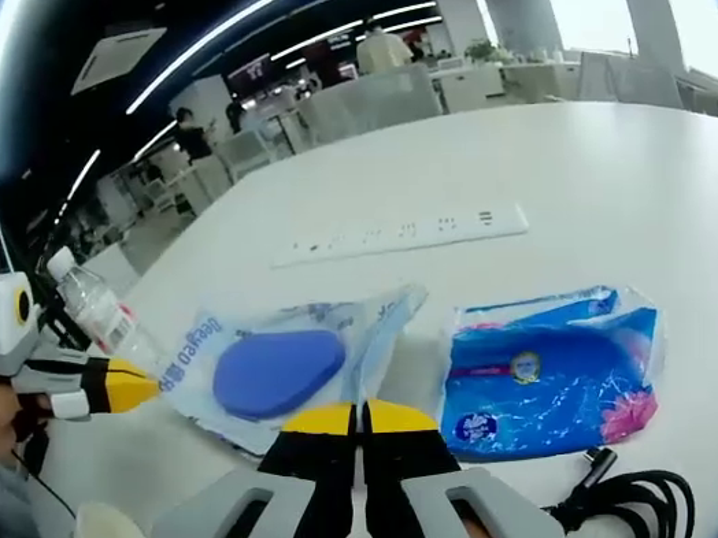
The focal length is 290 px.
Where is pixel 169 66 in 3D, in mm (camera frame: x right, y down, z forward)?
(-2924, -3179, 2921)

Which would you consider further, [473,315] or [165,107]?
[165,107]

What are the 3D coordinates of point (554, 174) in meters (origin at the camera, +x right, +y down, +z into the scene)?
(0.250, -0.121, 0.294)

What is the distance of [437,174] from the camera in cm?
39.1

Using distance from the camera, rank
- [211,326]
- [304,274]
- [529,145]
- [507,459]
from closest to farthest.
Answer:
[507,459] → [211,326] → [304,274] → [529,145]

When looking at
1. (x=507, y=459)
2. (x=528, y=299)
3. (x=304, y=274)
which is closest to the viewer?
(x=507, y=459)

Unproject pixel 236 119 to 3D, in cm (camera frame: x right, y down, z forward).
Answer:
(-115.1, -142.0, 230.0)

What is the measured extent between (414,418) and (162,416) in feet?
0.823

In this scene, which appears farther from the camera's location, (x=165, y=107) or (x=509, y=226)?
(x=165, y=107)

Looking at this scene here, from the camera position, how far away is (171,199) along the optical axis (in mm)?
3778

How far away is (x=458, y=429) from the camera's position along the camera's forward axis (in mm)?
123

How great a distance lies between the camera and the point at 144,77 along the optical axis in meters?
2.763

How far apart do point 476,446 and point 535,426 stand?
1.29 inches

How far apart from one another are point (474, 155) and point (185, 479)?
53.2cm

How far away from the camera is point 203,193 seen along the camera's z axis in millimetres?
3471

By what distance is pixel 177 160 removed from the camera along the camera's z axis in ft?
12.514

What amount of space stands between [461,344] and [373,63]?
2.592 m

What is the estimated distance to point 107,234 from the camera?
3.455 meters

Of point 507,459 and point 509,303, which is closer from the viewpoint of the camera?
point 507,459

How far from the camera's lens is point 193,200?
357.1 cm

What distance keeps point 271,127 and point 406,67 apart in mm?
2588

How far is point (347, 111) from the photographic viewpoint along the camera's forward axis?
0.927m

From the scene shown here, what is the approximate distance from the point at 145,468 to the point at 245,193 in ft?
2.219
